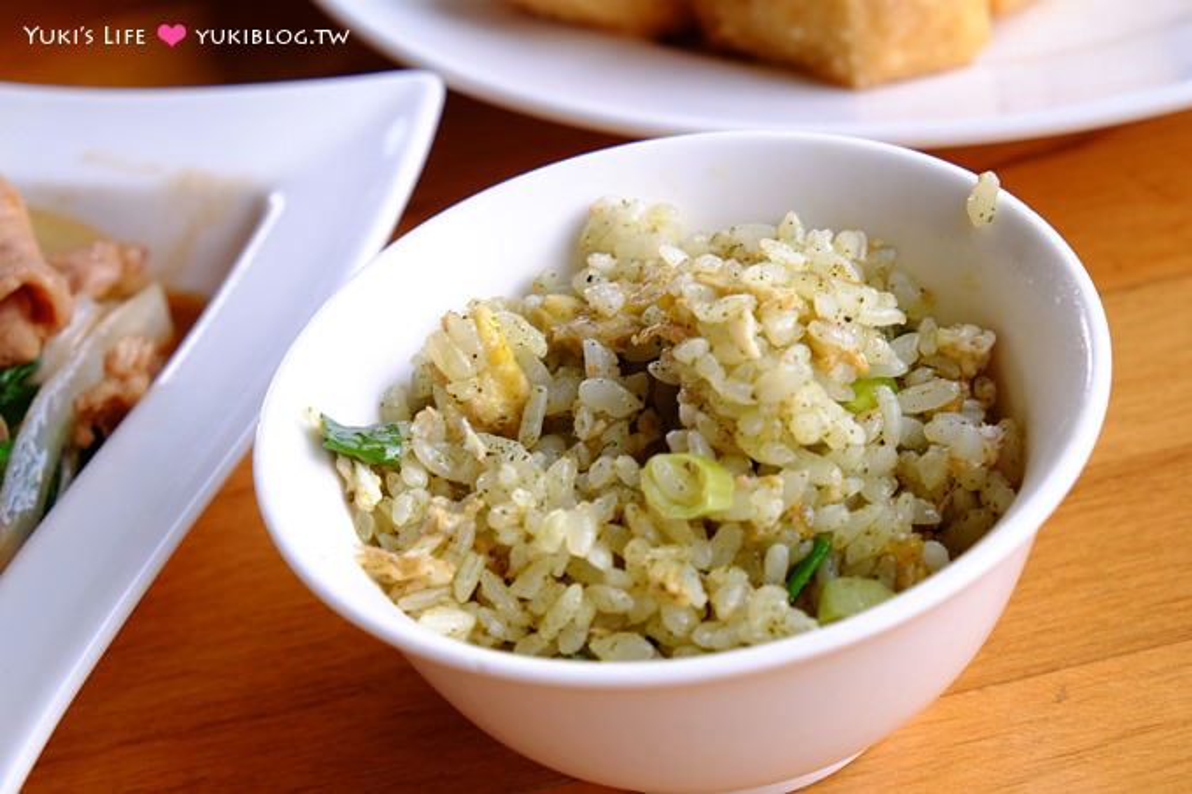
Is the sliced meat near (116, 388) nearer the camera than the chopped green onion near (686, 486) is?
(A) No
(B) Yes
A
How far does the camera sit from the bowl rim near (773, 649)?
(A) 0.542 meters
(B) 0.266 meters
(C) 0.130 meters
B
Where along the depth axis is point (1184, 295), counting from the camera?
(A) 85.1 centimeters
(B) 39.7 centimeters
B
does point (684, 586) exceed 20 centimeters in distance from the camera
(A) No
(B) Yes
B
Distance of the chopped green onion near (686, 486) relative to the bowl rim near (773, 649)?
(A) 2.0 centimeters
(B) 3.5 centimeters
B
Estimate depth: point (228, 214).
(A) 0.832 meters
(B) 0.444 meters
B
